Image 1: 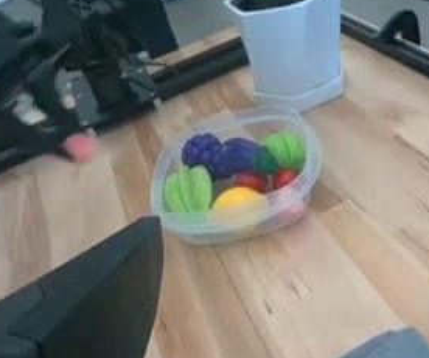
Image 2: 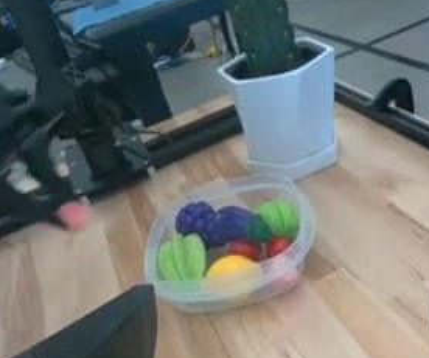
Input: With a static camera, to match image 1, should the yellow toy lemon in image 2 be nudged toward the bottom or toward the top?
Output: toward the top
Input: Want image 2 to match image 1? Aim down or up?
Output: down
